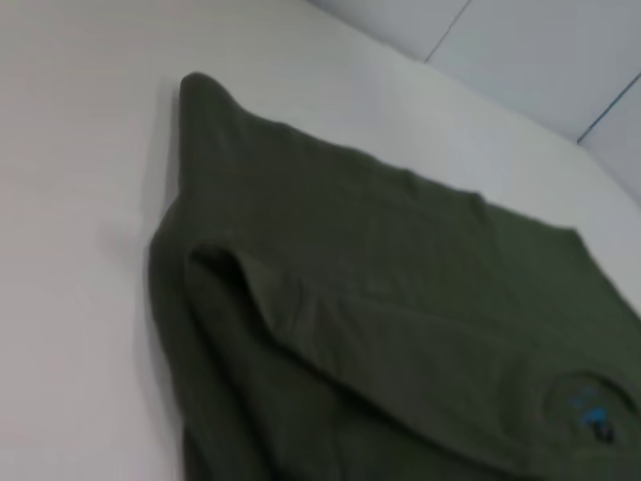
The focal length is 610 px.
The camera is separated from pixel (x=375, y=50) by 82 cm.
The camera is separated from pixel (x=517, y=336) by 43 cm.
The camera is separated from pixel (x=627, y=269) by 70 cm.
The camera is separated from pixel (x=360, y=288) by 37 cm.
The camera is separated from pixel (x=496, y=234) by 56 cm.
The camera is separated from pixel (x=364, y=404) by 29 cm.
